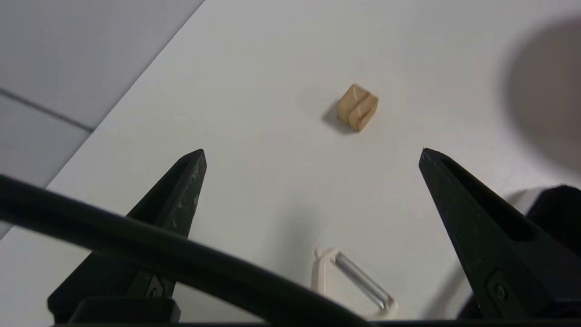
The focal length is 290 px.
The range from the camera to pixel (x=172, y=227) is three inches.
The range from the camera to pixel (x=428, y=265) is nine inches.
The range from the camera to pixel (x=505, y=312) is three inches.
